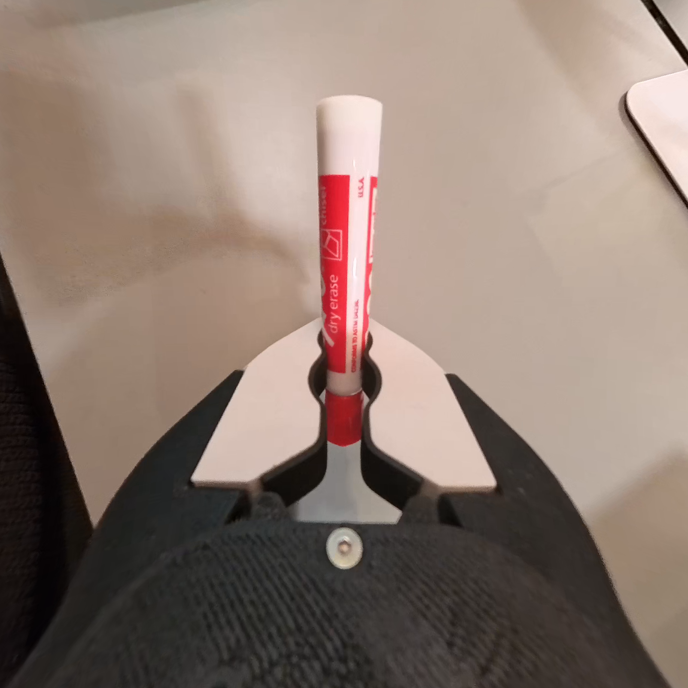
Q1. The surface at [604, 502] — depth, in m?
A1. Somewhere near 0.188m.

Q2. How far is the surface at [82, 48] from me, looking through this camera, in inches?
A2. Close to 7.5in.

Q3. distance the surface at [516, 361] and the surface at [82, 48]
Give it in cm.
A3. My estimate is 34.4cm.

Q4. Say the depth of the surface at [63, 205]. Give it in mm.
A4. Looks like 170mm.

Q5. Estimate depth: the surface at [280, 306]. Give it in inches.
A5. About 7.1in.

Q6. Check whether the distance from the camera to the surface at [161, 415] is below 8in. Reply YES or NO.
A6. YES

